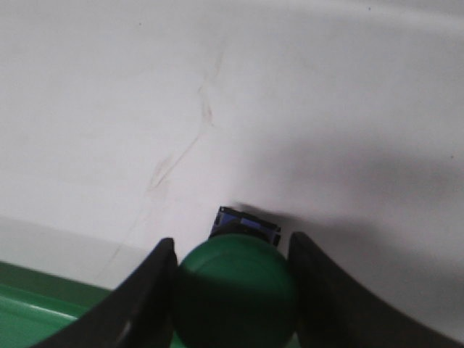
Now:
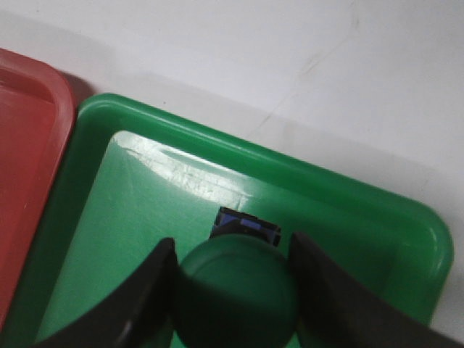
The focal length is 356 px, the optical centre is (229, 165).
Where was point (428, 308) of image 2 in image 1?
out of view
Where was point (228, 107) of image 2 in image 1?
[66, 243]
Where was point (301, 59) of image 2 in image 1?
[149, 168]
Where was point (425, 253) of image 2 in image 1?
out of view
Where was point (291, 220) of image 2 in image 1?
out of view
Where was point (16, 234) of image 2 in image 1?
out of view
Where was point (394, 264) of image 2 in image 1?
out of view
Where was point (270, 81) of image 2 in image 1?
[115, 202]
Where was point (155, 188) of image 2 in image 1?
out of view
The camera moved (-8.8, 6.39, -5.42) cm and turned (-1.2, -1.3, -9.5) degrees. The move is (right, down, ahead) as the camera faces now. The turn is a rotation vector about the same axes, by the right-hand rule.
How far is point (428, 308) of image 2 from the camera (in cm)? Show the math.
Match in image 1: out of view, so can't triangulate
Depth by eye ≈ 20.5 cm
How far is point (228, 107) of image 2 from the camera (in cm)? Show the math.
Match in image 1: (66, 243)
Lens distortion: small
With the camera's turn undone = (66, 243) rotated by (1.2, 1.3, 9.5) degrees = (66, 208)
Shift in x = 66 - 228 = -162 px
Pixels from centre = 66 - 229 = -163 px
Depth = (focal length × move right - pixels from centre × move ahead) / shift = (356 × (-8.8) - (-163) × (-5.42)) / (-162) = (-3132.8 - 883.46) / (-162) = -4016.26 / (-162) = 24.8 cm
